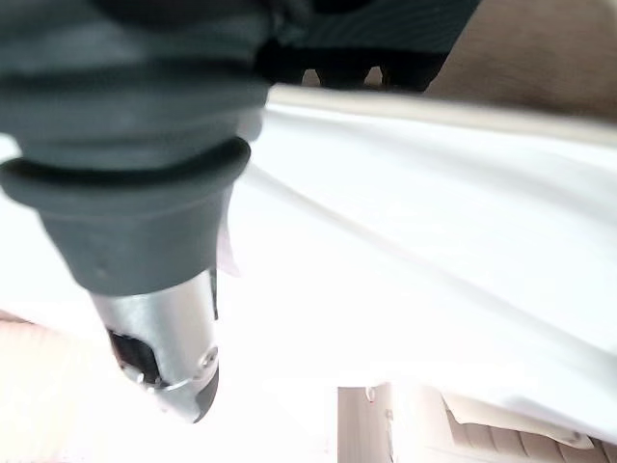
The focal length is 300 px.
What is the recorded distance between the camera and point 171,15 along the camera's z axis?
0.11 m

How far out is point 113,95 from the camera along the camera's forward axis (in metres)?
0.11

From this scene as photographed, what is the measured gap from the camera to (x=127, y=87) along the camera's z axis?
110 mm

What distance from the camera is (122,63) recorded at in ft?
0.35
